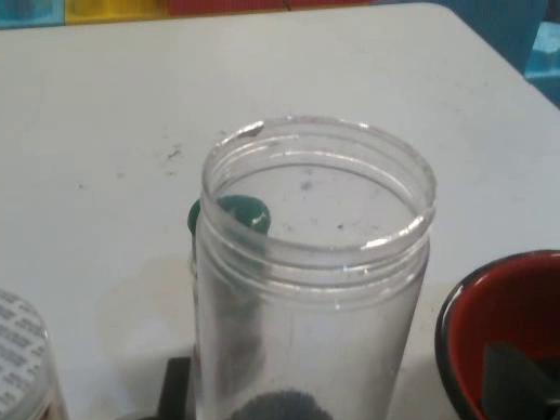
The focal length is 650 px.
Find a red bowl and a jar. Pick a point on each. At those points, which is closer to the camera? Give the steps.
Red bowl: at (506, 302), depth ≈ 32.2 cm
Jar: at (327, 281), depth ≈ 15.6 cm
Depths: 15.6 < 32.2
Closer to the camera: jar
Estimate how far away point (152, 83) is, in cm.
57.3
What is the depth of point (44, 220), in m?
0.434
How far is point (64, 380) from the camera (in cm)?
33.7
